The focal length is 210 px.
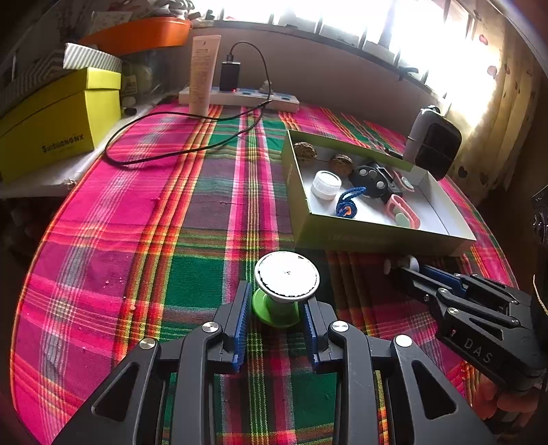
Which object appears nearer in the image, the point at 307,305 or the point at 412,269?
the point at 307,305

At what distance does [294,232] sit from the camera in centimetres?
16.3

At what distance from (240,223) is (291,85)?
1.760 feet

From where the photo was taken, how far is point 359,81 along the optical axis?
483mm

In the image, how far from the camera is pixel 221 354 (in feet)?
0.22

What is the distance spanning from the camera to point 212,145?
0.23m

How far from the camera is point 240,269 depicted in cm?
14.0

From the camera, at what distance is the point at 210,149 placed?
9.09 inches

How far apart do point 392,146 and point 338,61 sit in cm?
31.0

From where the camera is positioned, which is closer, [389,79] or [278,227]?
[278,227]

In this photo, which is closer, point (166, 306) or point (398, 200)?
point (166, 306)

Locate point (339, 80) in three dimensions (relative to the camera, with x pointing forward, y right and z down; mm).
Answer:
(484, 193, -451)

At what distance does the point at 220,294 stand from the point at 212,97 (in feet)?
1.30

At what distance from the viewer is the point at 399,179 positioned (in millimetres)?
241

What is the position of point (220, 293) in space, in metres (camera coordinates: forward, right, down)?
(0.125, -0.034, 0.038)

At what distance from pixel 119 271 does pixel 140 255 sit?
21 millimetres

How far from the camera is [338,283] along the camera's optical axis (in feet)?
0.48

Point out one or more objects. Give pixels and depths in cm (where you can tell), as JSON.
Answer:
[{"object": "upright cream tube", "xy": [202, 75], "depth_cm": 24.5}, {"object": "power strip", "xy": [240, 98], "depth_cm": 35.8}, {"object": "small spool", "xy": [286, 277], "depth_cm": 10.3}, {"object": "looping cable", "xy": [154, 155]}]
